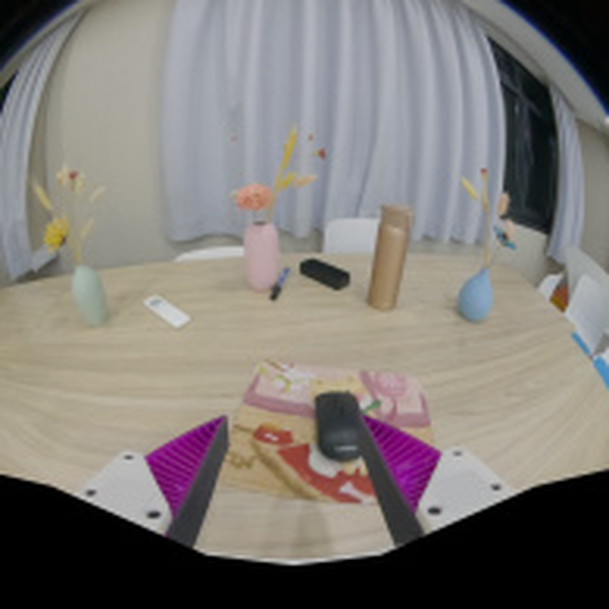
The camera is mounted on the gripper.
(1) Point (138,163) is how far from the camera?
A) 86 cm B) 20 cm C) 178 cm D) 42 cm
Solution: A
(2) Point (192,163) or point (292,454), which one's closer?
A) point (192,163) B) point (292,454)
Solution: B
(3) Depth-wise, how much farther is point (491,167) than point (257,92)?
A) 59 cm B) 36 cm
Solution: B
